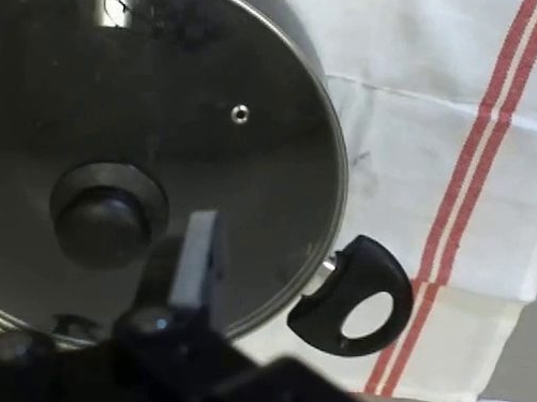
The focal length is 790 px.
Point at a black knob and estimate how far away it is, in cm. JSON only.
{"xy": [101, 223], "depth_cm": 37.2}
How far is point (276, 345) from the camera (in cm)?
58.8
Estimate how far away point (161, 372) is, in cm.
10.4
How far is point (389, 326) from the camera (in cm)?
46.1
